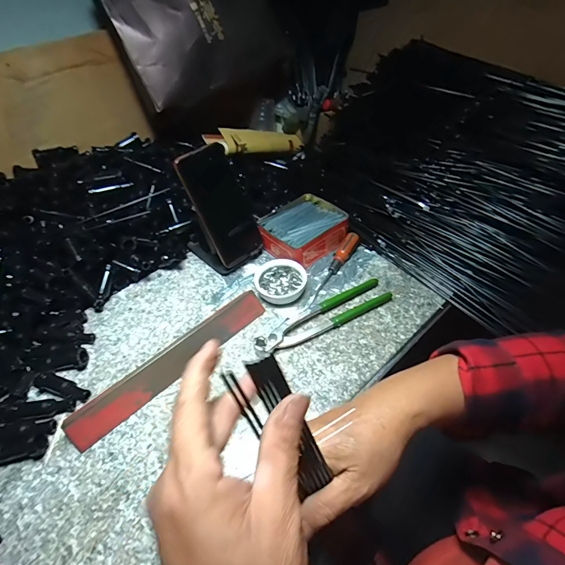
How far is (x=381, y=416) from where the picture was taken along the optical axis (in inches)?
10.39

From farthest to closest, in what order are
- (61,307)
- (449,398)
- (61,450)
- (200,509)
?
(61,307) → (61,450) → (449,398) → (200,509)

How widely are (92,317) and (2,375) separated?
120mm

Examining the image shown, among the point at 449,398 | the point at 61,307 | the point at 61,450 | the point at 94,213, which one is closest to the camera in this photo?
the point at 449,398

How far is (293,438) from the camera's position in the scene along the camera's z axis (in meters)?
0.170

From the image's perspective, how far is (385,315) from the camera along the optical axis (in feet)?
1.503

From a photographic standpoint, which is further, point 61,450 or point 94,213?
point 94,213

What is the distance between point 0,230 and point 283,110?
582 millimetres

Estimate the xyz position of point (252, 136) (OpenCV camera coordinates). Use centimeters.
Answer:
(-6.0, -29.2, 68.2)

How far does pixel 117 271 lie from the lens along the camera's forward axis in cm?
51.9

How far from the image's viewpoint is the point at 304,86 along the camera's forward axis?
0.736 metres

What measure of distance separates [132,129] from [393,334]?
0.595 meters

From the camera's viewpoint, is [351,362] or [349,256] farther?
[349,256]

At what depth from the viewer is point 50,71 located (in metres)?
0.527

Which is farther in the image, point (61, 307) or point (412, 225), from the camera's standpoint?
point (412, 225)

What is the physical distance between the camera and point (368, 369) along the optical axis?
405 mm

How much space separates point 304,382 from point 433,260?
27.1cm

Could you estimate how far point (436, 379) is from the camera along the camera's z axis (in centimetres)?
28.9

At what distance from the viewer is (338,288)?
0.499 metres

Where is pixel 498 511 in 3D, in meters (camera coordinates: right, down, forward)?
(0.229, 0.243, 0.363)

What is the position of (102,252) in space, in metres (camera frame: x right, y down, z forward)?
(-0.260, -0.043, 0.491)

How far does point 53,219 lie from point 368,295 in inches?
19.10

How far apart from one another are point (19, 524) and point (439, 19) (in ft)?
3.213
